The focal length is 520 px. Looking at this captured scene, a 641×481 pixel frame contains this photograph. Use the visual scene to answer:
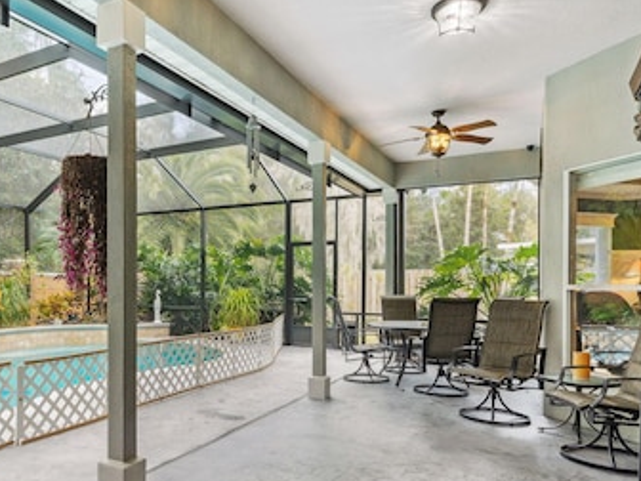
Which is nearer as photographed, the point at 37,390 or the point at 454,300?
the point at 37,390

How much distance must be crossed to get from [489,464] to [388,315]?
13.5 ft

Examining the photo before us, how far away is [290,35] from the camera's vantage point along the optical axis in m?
4.29

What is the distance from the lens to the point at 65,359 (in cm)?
417

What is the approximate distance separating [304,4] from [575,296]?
3583 mm

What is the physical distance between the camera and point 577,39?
489 cm

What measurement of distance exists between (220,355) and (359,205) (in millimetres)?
4564

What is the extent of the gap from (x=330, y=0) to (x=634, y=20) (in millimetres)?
2346

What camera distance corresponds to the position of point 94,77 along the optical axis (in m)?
6.33

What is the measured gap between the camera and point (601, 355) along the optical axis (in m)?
5.17

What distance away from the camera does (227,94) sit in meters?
4.91

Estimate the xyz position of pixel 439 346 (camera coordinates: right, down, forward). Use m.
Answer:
(1.33, 1.27, 6.29)

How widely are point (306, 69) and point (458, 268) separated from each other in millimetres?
3869

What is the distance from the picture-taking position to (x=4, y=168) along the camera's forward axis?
9152mm

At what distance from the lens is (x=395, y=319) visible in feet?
25.8

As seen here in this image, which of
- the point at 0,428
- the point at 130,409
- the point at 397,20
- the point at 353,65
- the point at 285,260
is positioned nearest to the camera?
the point at 130,409

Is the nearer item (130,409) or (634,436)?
(130,409)

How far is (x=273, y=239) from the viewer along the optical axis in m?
10.4

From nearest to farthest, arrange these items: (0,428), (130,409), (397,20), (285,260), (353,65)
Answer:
1. (130,409)
2. (0,428)
3. (397,20)
4. (353,65)
5. (285,260)

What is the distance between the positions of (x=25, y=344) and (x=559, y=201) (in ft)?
27.5

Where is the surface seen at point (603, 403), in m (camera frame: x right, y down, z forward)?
(2.00, 1.22, 4.09)

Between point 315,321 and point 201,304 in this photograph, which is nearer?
point 315,321

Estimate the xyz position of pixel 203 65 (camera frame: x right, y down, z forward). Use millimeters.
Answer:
(-848, -1203, 3693)
